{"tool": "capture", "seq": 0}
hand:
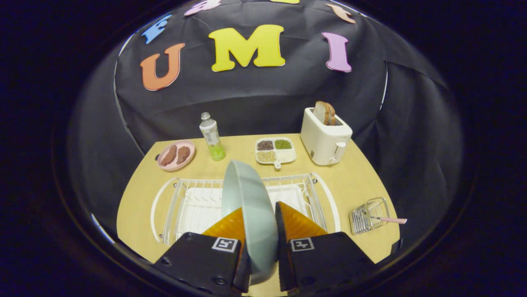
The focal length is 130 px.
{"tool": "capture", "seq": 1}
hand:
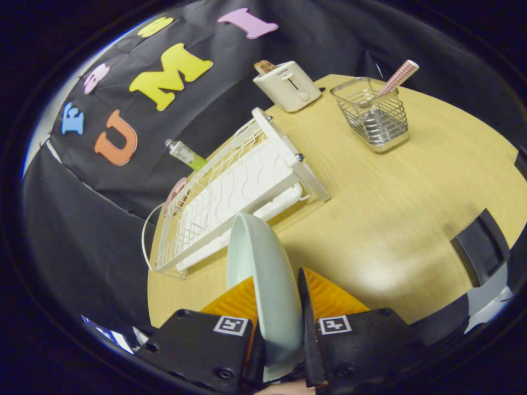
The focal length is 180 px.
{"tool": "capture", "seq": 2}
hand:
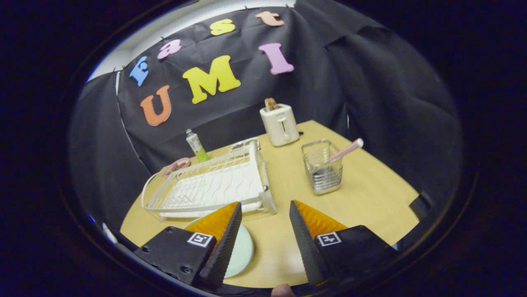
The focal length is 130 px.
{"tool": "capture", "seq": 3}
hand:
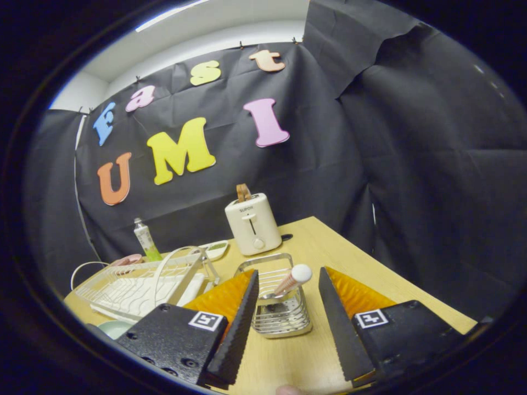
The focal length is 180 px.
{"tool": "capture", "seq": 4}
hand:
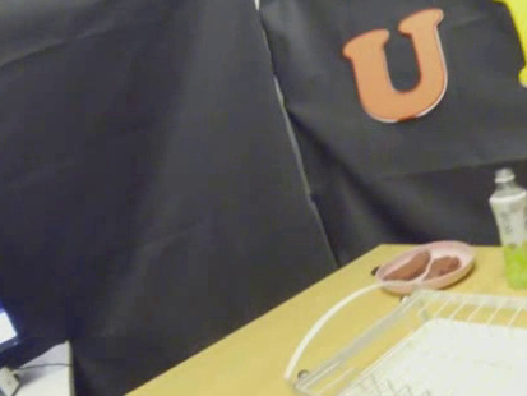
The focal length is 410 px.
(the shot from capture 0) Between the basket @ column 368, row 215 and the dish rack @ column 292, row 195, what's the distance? Straight line: 10 in.
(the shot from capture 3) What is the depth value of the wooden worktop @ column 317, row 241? 17 in from the camera.
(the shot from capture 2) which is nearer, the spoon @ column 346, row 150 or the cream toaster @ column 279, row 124 Going with the spoon.
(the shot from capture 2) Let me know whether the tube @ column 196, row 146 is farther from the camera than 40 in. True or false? False.
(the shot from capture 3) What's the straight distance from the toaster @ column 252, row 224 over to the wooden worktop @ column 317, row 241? Around 7 in, point to point.
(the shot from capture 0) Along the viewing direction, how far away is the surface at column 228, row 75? It's about 21 in away.
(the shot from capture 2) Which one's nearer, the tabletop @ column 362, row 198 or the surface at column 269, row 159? The tabletop @ column 362, row 198, it seems.
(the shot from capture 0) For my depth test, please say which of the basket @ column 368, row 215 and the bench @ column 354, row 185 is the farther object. The bench lies farther out.
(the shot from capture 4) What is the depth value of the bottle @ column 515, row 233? Maybe 21 in.
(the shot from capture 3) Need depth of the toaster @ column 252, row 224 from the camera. I'd estimate 18 in.
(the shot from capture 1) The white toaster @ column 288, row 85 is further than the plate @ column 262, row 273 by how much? By about 11 in.
